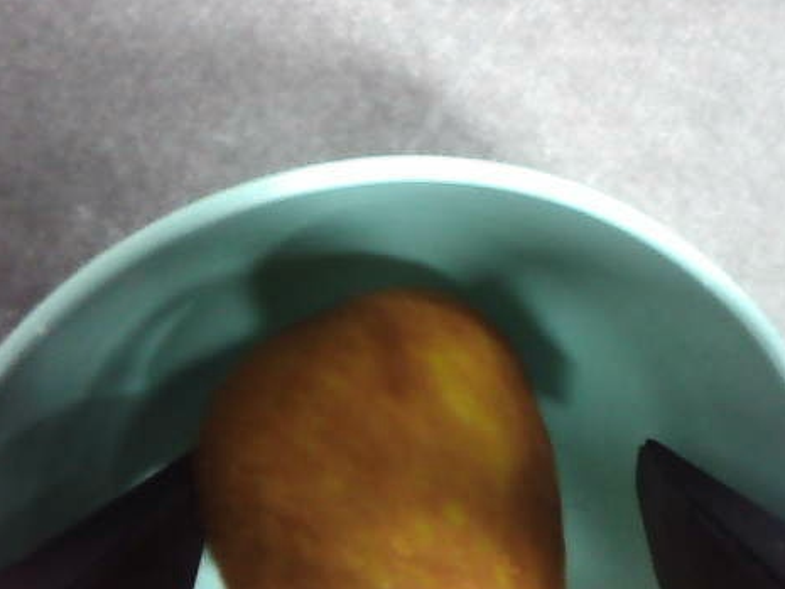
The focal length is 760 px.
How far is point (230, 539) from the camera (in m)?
0.10
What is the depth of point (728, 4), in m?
0.16
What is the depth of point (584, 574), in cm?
14.5
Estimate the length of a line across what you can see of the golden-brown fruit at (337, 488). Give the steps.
Physical size ≈ 5.2 cm
Opposite edges: (200, 488), (556, 488)
Size in pixels = 556 − 200 = 356 px
